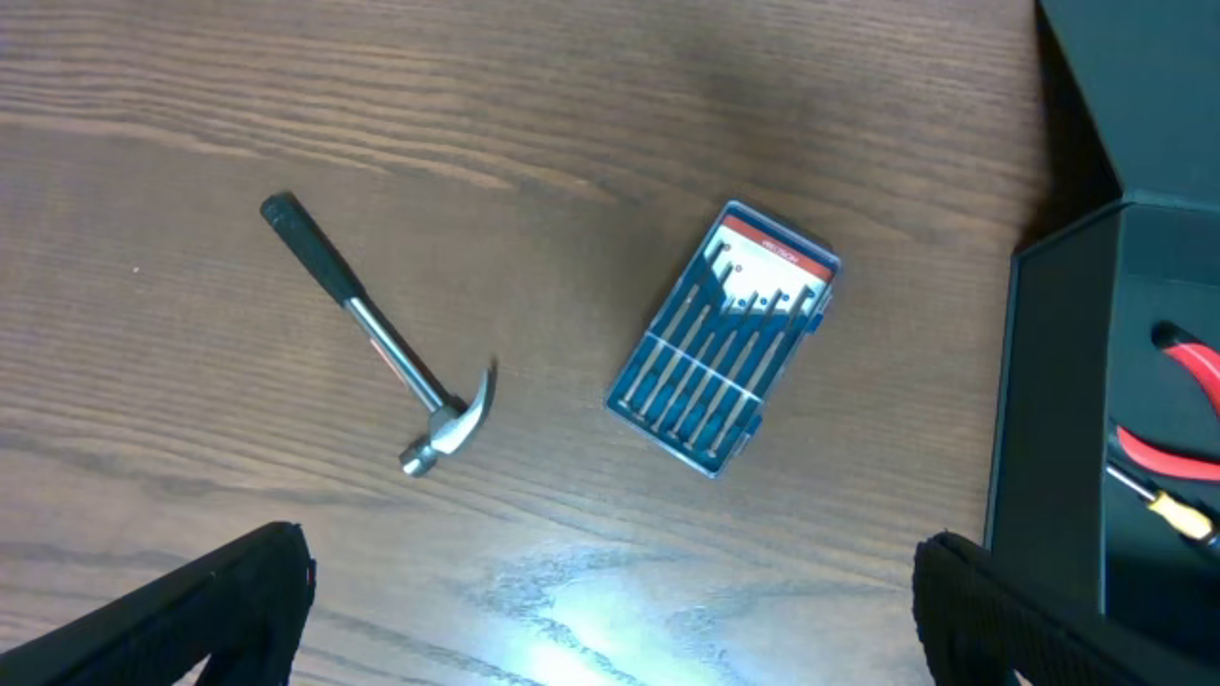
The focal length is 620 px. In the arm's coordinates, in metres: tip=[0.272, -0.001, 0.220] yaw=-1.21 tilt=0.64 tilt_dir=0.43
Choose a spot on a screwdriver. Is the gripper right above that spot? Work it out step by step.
Screwdriver: pixel (1188, 521)
Where the gripper would land: (635, 488)
Error right in the image ≈ 0.262 m
Error up in the image ≈ -0.012 m
Image right, in the arm's axes = (cos(yaw), sin(yaw)) = (cos(-1.21), sin(-1.21)) = (0.353, -0.936)
Image up, in the arm's axes = (-sin(yaw), cos(yaw)) = (0.936, 0.353)
Move = error right × image right + error up × image up = 0.262 × (0.353, -0.936) + (-0.012) × (0.936, 0.353) = (0.081, -0.249) m
New position = tip + move = (0.272, -0.001) + (0.081, -0.249) = (0.353, -0.250) m
Length of the move = √(0.081² + (-0.249)²) = 0.262 m
Lined up (within 0.02 m)? 0.262 ≥ 0.02, so no
